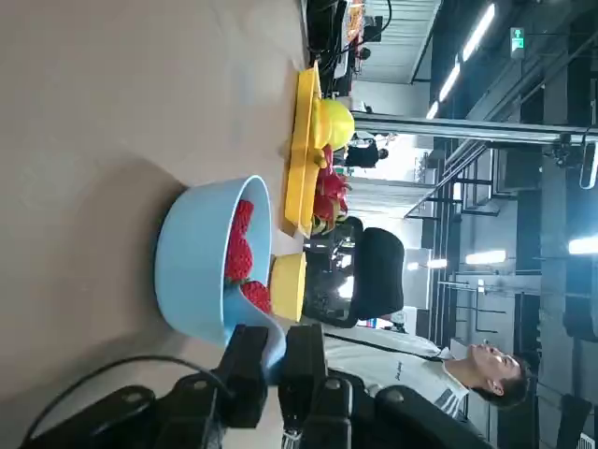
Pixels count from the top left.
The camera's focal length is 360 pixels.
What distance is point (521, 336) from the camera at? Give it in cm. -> 520.2 cm
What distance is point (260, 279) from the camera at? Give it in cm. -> 29.8 cm
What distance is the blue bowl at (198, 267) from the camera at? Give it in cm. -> 19.0 cm
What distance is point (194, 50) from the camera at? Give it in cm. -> 24.0 cm
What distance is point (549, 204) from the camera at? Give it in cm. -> 419.8 cm
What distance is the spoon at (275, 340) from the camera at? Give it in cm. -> 13.5 cm
